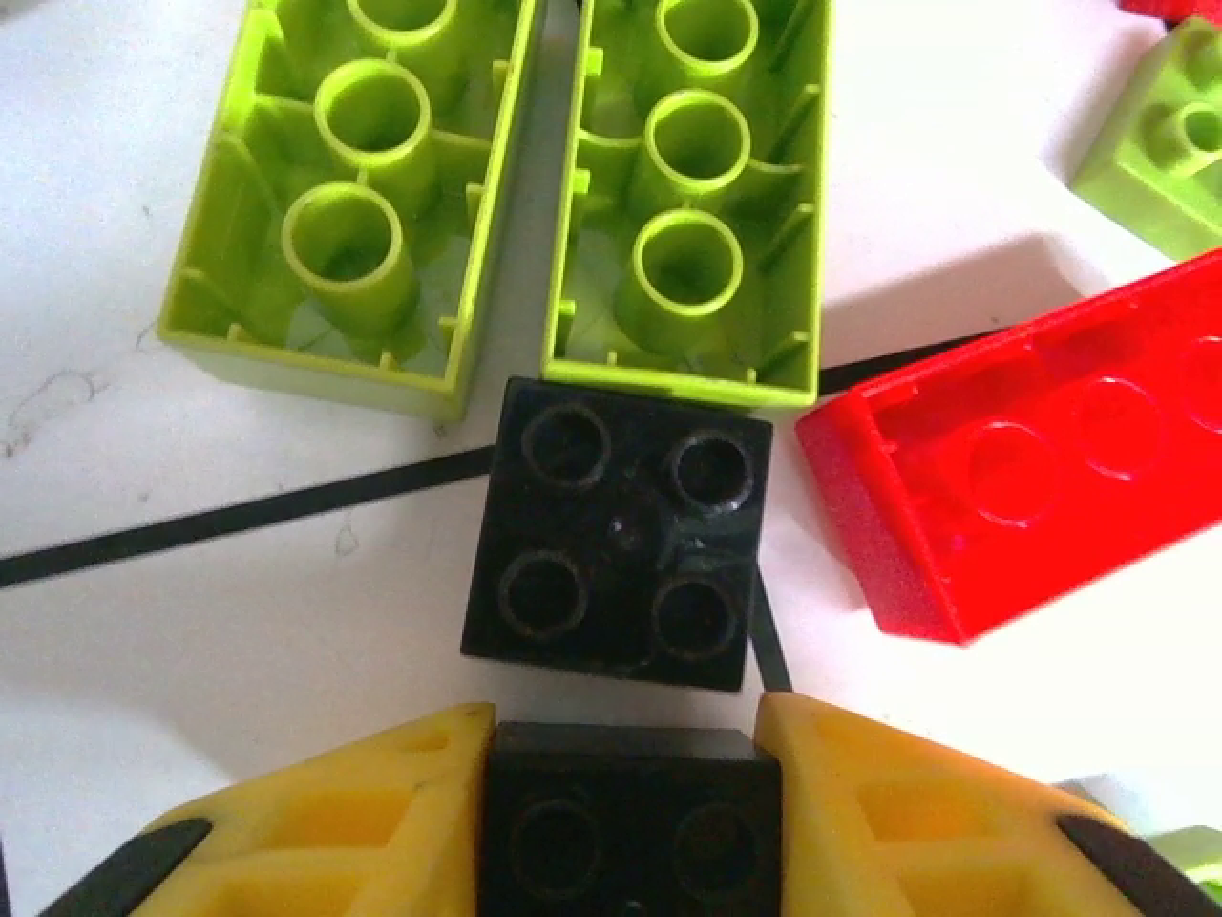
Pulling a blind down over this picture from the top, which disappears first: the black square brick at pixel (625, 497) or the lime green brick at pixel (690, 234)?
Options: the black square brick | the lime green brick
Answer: the lime green brick
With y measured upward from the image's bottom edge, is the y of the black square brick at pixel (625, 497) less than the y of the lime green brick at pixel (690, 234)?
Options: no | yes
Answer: yes
